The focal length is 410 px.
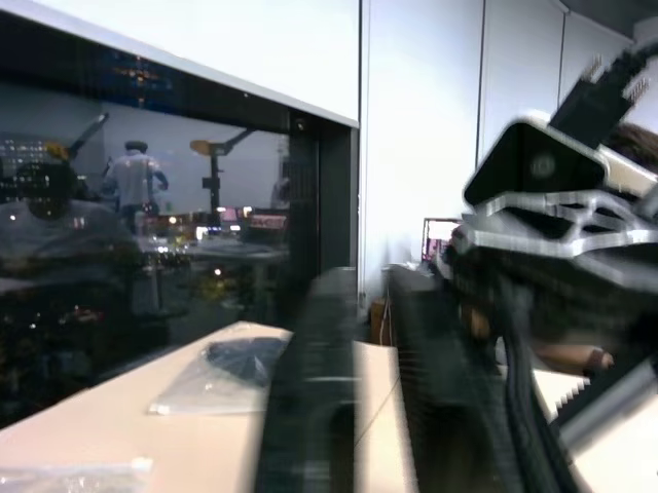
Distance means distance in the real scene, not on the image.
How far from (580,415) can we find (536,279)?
0.198 ft

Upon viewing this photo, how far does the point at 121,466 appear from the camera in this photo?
41.8cm

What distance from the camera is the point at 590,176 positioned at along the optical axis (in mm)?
140

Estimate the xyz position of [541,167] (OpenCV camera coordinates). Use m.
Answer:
(0.080, -0.029, 0.150)

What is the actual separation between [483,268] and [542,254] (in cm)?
1.1

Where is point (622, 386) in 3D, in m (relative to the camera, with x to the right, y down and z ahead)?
(0.079, 0.038, 0.106)

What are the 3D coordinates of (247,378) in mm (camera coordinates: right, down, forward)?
(-122, 203, 615)

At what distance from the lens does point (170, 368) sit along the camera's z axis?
678mm

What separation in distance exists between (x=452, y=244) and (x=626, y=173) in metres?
0.098

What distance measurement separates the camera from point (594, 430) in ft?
0.367

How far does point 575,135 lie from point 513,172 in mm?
24

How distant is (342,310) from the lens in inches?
3.05

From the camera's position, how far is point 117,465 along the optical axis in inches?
16.53

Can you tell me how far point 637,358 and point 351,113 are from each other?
1362mm

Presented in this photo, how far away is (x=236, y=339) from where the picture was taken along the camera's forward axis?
78.1 centimetres

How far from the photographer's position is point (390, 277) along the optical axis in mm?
92

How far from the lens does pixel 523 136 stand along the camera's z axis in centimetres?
15.1
